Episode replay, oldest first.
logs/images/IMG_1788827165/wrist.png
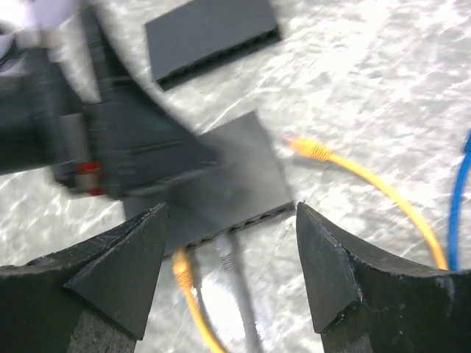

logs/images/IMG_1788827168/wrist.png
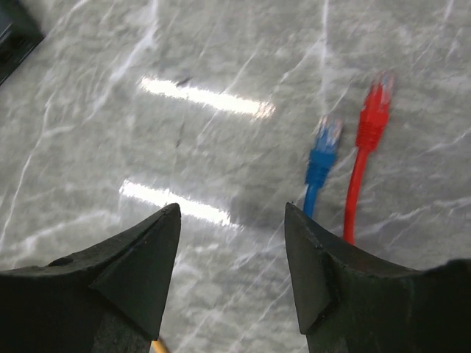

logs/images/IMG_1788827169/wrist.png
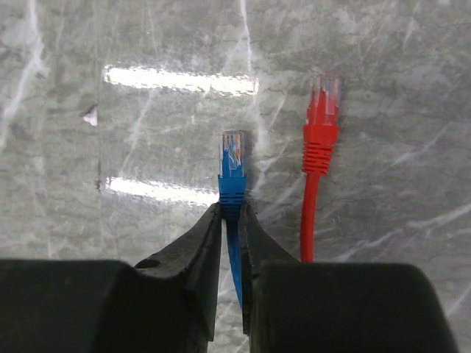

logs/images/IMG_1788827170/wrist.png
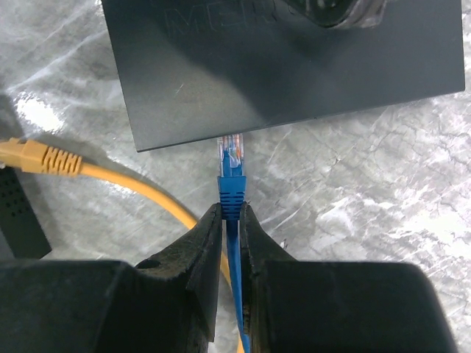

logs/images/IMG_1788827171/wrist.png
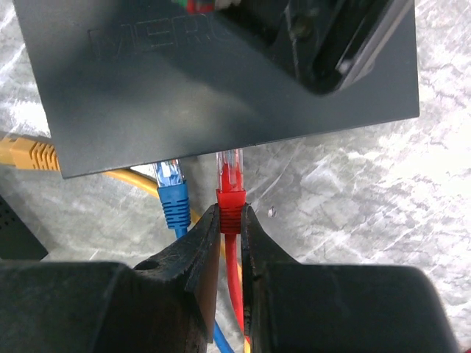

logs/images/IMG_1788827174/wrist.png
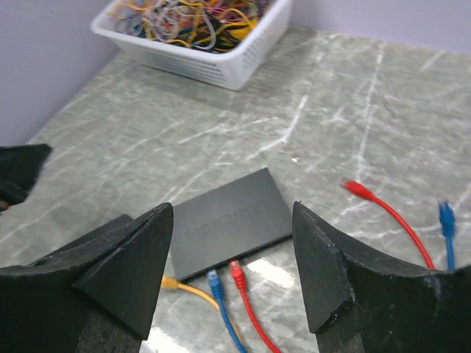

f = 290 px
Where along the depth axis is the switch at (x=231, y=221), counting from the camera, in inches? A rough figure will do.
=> 14
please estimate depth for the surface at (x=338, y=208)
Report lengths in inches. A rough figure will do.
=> 15
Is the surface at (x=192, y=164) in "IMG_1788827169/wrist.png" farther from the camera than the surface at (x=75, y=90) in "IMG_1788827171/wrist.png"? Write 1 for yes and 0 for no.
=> 1
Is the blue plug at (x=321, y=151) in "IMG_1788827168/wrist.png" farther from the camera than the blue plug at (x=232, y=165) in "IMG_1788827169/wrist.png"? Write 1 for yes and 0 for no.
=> 1
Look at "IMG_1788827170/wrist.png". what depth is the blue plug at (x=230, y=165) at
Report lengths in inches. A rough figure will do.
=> 5
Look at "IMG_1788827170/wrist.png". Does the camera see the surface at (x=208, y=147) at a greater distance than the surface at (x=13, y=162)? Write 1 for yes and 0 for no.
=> 1
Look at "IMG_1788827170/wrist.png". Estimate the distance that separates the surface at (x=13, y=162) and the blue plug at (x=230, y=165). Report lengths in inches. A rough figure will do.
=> 4
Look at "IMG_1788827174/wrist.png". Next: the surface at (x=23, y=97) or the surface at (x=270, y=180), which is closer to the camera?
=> surface at (x=270, y=180)
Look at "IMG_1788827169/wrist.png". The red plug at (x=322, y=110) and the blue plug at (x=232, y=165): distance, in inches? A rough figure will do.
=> 2
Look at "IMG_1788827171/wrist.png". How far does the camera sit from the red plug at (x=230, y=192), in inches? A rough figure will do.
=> 5
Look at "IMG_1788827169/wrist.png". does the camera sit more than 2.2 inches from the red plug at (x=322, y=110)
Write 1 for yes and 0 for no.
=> 1
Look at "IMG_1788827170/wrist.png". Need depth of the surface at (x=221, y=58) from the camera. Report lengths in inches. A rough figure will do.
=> 5
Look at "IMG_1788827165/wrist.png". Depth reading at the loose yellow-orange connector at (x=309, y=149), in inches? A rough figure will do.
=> 10
